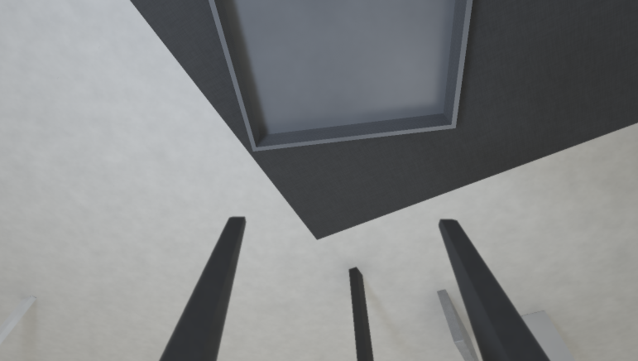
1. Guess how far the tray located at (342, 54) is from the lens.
~0.39 m
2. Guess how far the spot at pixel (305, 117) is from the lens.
~0.44 m
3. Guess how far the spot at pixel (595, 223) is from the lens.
~1.60 m
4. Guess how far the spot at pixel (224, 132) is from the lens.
~1.29 m
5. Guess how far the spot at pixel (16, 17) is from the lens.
~1.03 m
